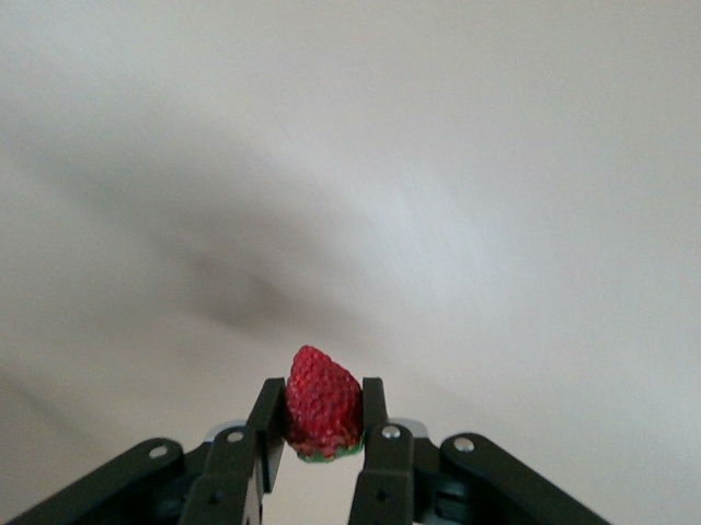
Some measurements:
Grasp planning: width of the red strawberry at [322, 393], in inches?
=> Approx. 1 in.
